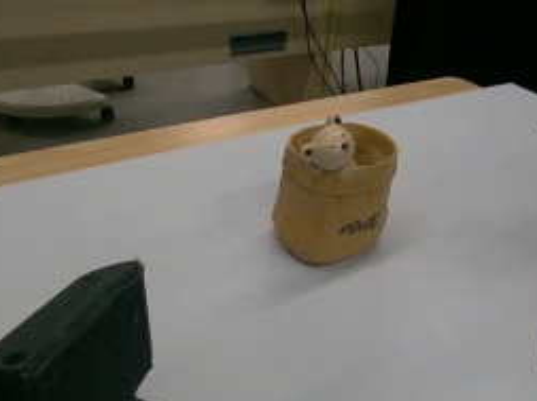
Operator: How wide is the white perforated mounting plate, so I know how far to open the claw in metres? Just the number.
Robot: Not in frame.
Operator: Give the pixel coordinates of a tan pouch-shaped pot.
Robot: (336, 196)
